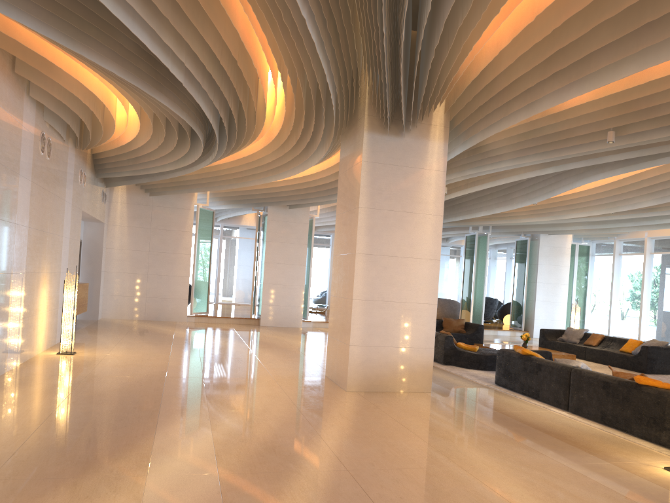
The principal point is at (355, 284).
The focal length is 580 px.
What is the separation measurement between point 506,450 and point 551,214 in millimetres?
11232

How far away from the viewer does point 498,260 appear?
27360mm

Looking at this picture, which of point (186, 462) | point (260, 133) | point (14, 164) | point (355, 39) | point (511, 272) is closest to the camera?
point (186, 462)

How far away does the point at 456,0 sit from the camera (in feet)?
17.3

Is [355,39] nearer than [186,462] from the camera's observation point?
No

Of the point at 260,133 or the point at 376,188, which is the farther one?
the point at 260,133

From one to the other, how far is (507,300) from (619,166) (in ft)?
56.9

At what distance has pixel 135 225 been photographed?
16310 millimetres

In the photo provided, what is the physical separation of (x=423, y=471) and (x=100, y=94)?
7.22 meters

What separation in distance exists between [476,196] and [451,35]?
9.63 metres

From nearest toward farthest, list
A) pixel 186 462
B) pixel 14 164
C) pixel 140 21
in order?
pixel 186 462
pixel 140 21
pixel 14 164

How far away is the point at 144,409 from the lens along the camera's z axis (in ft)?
20.1

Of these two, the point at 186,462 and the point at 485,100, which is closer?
the point at 186,462

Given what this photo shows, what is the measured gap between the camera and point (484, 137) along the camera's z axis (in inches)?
305

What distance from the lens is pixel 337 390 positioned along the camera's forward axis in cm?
793

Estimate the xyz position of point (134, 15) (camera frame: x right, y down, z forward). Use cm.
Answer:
(-190, -232, 499)

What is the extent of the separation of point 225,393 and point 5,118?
13.8 feet

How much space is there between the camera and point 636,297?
741 inches

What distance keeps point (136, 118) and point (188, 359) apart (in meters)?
4.68

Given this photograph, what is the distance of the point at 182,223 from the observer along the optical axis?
16660 millimetres

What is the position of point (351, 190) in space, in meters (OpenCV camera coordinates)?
(-0.05, -1.34, 8.24)

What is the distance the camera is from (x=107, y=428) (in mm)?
5330

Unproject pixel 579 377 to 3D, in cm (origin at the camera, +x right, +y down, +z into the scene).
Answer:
(279, 115, 722)
